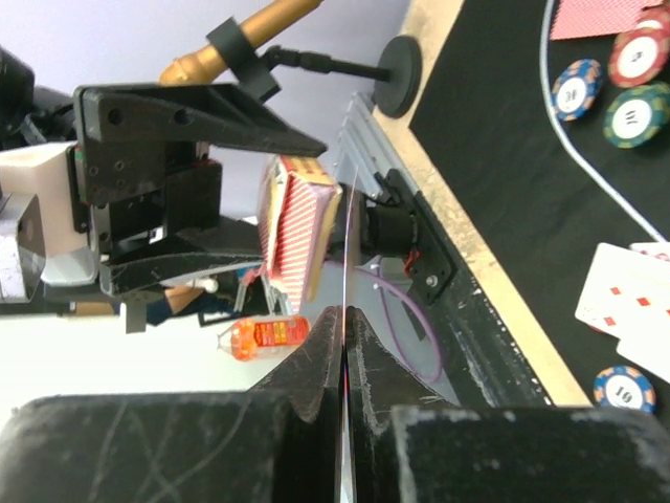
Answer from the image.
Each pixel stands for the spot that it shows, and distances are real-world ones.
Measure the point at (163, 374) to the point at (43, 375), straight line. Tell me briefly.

Roughly 599 millimeters in a straight line.

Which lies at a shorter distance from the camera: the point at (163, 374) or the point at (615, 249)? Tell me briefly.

The point at (615, 249) is nearer the lens.

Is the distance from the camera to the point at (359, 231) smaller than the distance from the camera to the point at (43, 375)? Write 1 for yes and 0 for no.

1

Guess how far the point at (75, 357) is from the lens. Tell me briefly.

It's 2503 millimeters away.

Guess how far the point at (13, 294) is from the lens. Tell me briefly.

Maybe 213 millimeters.

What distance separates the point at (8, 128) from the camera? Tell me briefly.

269 millimeters from the camera.

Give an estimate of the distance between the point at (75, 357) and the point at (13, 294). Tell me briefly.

Straight line: 2675 millimeters.

